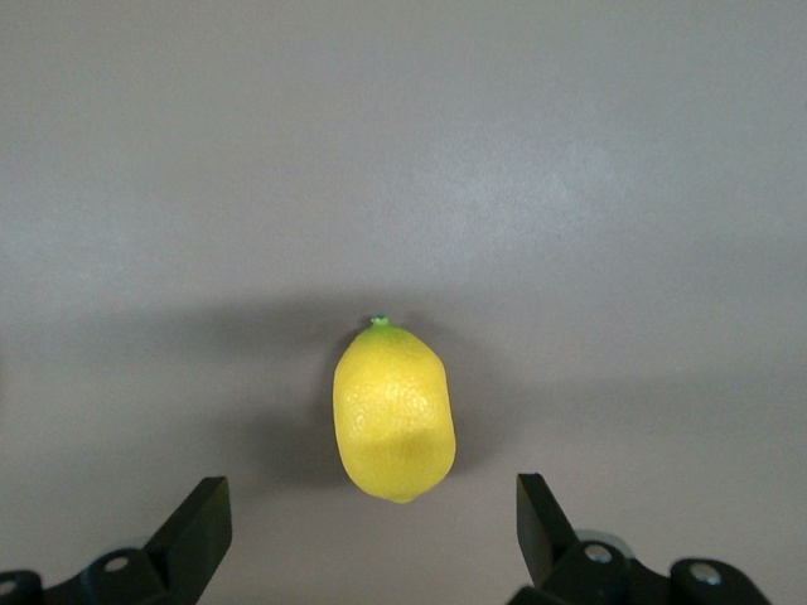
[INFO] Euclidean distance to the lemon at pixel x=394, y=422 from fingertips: 2in
